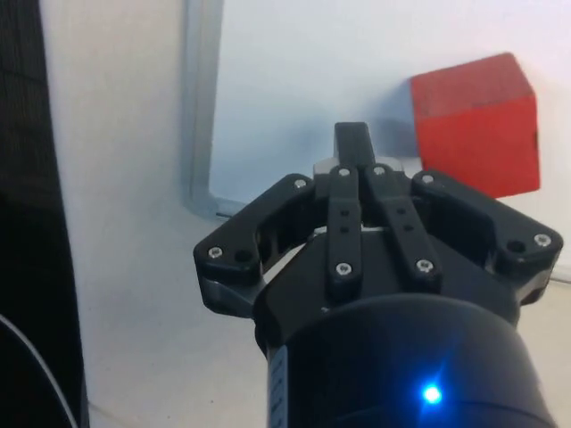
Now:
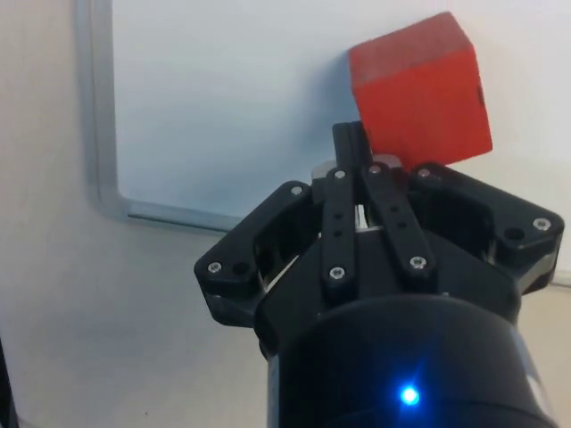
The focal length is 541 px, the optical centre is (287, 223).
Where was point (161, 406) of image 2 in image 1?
[225, 393]
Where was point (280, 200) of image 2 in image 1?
moved
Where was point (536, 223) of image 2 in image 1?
moved
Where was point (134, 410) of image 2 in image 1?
[199, 395]
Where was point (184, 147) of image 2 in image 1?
[275, 151]
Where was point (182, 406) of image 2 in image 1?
[245, 394]
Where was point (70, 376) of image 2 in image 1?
[142, 360]
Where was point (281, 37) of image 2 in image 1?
[383, 51]
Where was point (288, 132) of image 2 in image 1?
[379, 141]
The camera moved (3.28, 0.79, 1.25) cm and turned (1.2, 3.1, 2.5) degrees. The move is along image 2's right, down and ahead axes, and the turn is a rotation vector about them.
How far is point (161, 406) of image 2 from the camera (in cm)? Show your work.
Same point in image 1: (225, 393)
Lens distortion: small
With the camera's turn undone = (225, 393) rotated by (-1.2, -3.1, -2.5) degrees = (202, 410)
Disparity in x = 202 − 161 = 41 px
Pixels from centre = 202 − 287 = -85 px
Depth = (focal length × move right − pixels from centre × move ahead) ÷ disparity = (541 × 3.28 − (-85) × 1.25) ÷ 41 = (1774.48 − (-106.25)) ÷ 41 = 1880.73 ÷ 41 = 45.9 cm
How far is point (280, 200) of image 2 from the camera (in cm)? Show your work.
Same point in image 1: it moved, so can't triangulate
Depth ≈ 18.8 cm
